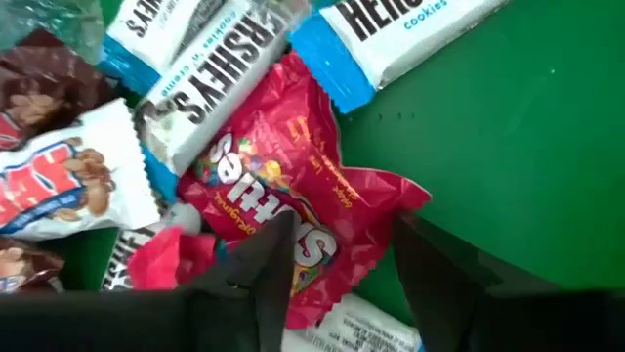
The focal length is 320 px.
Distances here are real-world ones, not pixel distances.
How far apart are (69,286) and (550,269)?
188mm

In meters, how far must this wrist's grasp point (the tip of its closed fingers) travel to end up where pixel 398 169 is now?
0.03

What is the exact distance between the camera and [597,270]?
0.11m

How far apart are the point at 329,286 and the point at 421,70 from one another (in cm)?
8.2

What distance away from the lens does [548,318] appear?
44 mm

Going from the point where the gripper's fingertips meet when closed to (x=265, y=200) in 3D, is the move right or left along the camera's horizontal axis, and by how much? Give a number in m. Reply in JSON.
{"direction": "left", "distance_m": 0.026}

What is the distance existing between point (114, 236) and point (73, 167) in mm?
33

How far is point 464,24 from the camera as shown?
0.343 ft

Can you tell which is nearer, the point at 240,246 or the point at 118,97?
the point at 240,246

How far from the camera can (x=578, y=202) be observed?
4.43 inches

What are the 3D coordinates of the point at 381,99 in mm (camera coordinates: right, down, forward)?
(25, -28, 117)

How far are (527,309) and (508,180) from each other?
78 millimetres

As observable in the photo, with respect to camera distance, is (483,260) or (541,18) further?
(541,18)

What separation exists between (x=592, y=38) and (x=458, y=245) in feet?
0.31

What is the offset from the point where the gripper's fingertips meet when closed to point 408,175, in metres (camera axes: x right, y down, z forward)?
(0.025, -0.019, 0.008)

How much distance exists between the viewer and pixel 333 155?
0.10 m

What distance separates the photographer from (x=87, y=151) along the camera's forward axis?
0.11m

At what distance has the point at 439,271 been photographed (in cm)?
7.4

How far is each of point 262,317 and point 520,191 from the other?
102 millimetres

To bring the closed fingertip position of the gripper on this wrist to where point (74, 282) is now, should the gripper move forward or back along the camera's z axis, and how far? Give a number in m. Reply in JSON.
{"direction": "forward", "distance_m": 0.021}

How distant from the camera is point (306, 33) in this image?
0.341ft

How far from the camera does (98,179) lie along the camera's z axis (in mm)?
110

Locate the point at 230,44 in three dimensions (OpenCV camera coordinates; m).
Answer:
(-0.028, -0.046, 0.111)

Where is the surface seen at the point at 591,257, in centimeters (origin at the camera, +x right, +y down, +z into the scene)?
(10.0, 2.9, 11.3)
